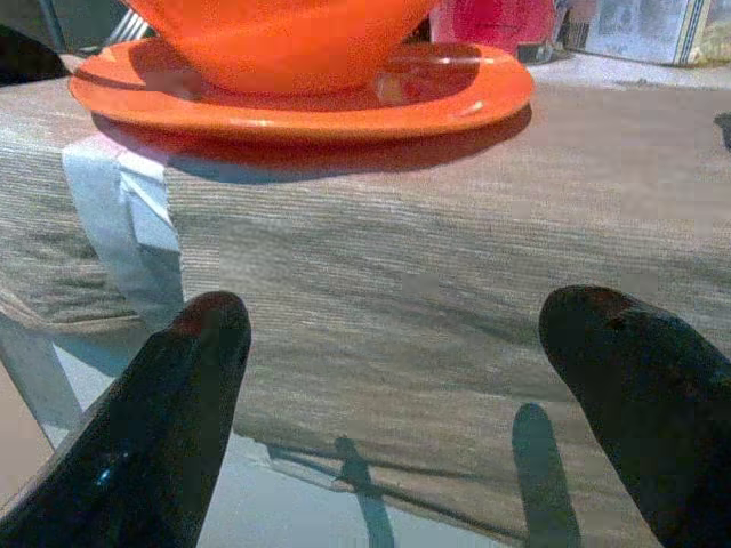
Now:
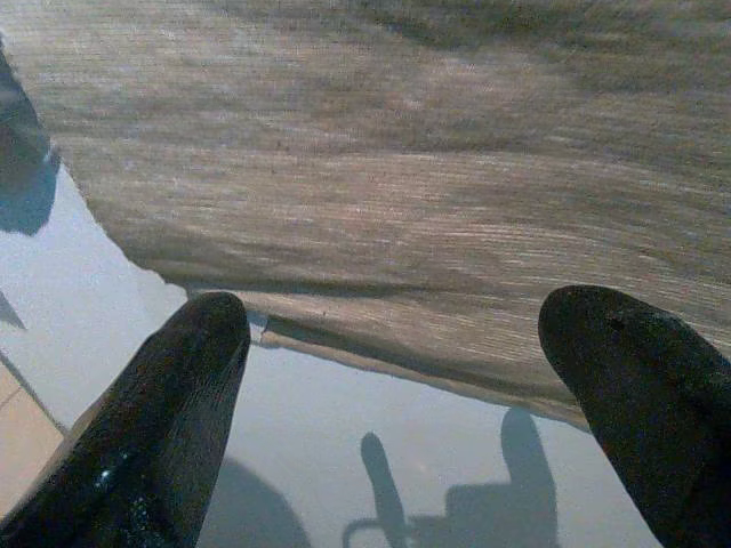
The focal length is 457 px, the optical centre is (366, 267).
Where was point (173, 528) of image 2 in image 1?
on the gripper
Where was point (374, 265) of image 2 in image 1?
[448, 456]
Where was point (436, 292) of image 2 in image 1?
[498, 478]
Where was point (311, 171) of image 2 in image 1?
[407, 397]
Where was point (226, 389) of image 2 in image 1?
on the gripper
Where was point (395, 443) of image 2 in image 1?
out of view
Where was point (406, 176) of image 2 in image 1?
[481, 407]
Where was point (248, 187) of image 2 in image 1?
[354, 403]
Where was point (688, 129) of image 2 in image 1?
hidden
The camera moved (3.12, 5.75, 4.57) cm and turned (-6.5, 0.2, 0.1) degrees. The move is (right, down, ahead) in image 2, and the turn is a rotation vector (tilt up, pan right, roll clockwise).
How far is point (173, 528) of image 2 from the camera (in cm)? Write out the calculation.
In image 1: it moves with the camera, so can't triangulate
Depth ~ 6.4 cm
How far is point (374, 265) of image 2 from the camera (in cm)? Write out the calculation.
In image 1: (448, 456)
Lens distortion: small
Corrected for the turn = (448, 456) rotated by (6.5, -0.2, -0.1) degrees = (443, 398)
Shift in y = 398 - 265 = 133 px
Pixels from centre = 398 - 267 = 131 px
Depth = (focal length * move down - pixels from centre * move ahead) / shift = (457 * 5.75 - 131 * 4.57) / 133 = (2627.75 - 598.67) / 133 = 2029.08 / 133 = 15.3 cm
